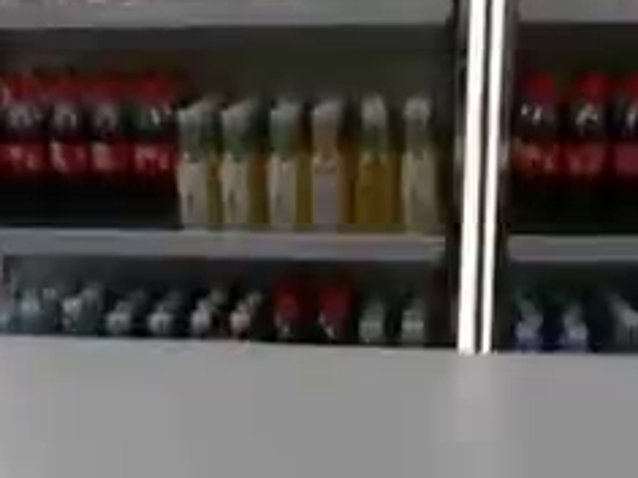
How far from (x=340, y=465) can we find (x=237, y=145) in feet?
3.319

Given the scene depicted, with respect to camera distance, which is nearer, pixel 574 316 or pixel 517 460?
pixel 517 460

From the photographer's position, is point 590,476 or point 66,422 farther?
point 66,422

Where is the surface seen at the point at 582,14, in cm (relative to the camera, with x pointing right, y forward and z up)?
(38.9, 135.9, 32.5)

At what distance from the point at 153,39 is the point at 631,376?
1303mm

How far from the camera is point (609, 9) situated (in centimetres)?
135.4

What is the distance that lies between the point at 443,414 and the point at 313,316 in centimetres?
93.0

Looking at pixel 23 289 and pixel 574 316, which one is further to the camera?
pixel 23 289

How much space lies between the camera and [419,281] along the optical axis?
1.625 metres

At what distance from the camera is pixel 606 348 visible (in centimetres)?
140.6

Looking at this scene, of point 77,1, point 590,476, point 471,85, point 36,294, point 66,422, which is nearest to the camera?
point 590,476

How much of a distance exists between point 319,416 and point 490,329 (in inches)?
32.18

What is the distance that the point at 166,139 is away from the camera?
1494mm

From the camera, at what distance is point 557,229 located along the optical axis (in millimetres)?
1396

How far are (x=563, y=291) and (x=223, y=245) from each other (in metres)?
0.608

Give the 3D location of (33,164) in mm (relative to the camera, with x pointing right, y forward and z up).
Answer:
(-464, 1509, 118)

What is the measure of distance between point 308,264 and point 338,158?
270mm

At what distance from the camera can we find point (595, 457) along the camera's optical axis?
51.0cm

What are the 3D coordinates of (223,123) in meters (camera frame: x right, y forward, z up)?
(-0.150, 1.470, 0.179)

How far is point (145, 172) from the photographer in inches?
58.83

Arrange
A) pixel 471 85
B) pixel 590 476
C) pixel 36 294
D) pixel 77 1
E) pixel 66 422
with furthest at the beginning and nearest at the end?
pixel 36 294 > pixel 77 1 > pixel 471 85 > pixel 66 422 > pixel 590 476

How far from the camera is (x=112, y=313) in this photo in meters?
1.543

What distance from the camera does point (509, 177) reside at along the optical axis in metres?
1.401
